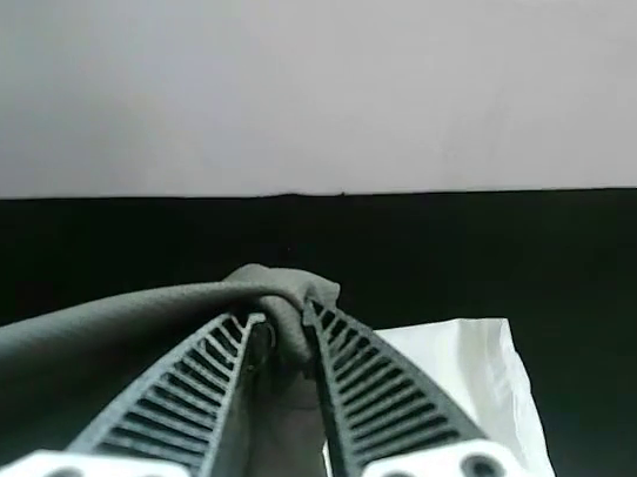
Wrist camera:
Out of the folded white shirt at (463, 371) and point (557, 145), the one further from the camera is point (557, 145).
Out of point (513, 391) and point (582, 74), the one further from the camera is point (582, 74).
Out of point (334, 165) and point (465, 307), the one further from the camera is point (334, 165).
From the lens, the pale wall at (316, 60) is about seventeen inches away.
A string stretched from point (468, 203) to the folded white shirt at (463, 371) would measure six inches.
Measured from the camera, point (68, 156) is nineteen inches away.
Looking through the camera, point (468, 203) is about nineteen inches away.
